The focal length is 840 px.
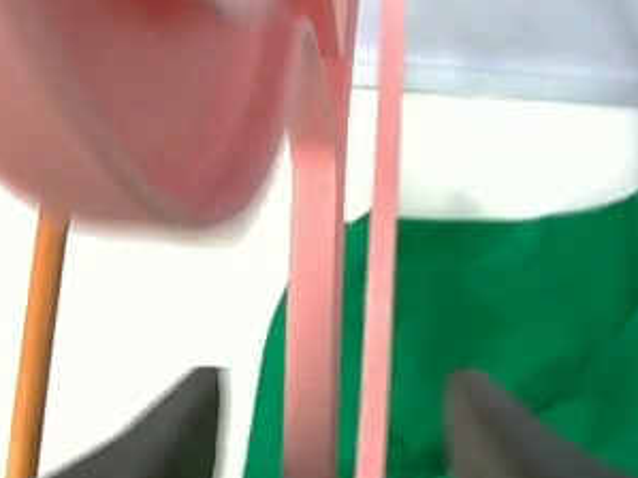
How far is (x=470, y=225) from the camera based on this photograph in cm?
54.3

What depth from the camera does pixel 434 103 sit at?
59.7 cm

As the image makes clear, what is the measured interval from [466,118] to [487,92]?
0.085ft

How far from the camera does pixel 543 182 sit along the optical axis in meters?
0.565

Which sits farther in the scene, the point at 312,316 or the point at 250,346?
the point at 250,346

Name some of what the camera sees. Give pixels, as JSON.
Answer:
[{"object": "pink hanger", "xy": [310, 464]}]

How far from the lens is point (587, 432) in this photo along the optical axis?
426 millimetres

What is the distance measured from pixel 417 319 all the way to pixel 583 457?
420 millimetres

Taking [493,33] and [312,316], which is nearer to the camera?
[312,316]

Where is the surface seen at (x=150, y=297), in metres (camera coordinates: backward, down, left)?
(-0.562, 0.040, 0.112)

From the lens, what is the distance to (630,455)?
0.346m

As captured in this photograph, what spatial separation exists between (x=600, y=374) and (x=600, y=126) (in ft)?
0.690

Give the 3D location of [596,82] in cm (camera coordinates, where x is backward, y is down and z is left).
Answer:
(-59.0, -11.1, -19.6)

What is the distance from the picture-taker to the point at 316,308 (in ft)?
0.393

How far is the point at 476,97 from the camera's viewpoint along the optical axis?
0.596 meters

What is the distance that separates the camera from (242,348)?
541 mm

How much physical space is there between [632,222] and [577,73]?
0.140 meters
